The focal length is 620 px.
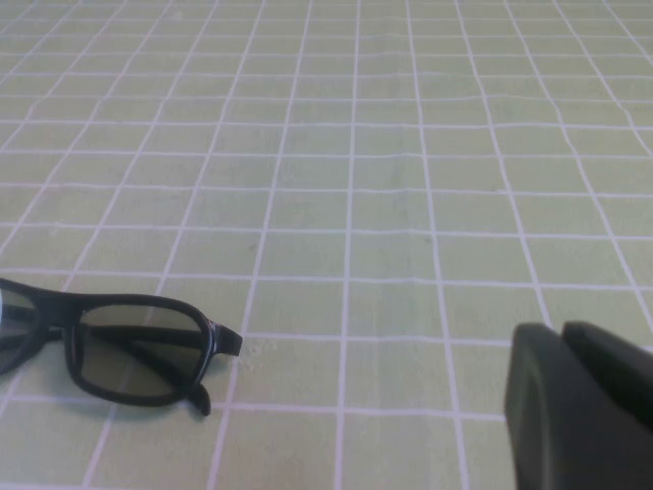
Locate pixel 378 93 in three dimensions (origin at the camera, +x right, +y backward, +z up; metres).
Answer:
(0.046, -0.535, 0.142)

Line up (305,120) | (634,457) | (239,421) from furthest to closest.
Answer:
(305,120)
(239,421)
(634,457)

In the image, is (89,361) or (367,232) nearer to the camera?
(89,361)

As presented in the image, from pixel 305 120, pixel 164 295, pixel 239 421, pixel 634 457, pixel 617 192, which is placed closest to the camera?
pixel 634 457

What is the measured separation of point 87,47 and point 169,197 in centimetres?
27.3

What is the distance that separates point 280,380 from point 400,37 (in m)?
0.439

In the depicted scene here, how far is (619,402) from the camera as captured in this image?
87mm

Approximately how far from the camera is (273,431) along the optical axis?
0.935 feet

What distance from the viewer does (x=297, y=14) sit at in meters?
0.673

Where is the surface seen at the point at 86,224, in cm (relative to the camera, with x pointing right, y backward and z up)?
(-15.2, -39.9, 2.2)

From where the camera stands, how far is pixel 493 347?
32.3cm

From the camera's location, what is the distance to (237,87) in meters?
0.543

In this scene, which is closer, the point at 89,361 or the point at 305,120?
the point at 89,361

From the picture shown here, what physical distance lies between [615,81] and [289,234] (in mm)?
350

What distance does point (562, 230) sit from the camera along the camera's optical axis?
0.395m

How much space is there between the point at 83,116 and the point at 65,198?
11.1 cm

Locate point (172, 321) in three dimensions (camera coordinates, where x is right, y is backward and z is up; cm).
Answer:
(-8.0, -32.8, -3.3)

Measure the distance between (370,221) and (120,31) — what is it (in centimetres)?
39.1

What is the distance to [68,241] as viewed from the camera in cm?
38.6

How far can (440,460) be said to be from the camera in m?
0.274

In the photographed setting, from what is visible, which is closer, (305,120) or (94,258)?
(94,258)

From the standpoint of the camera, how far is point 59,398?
0.298m

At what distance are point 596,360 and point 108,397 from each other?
0.249 m
